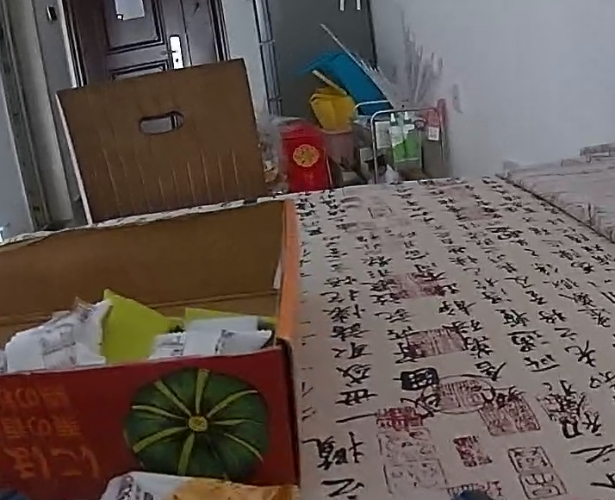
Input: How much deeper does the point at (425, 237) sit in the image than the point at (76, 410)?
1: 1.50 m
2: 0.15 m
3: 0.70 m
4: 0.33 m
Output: 4
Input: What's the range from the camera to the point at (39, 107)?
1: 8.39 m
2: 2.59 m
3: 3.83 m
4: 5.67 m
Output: 3
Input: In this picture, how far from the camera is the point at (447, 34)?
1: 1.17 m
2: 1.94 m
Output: 2
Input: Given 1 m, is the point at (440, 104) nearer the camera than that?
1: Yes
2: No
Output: 2
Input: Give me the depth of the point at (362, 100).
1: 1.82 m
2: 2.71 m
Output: 2
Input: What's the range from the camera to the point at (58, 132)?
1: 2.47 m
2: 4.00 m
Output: 2
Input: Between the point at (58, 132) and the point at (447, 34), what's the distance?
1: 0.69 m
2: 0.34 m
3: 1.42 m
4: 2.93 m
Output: 4
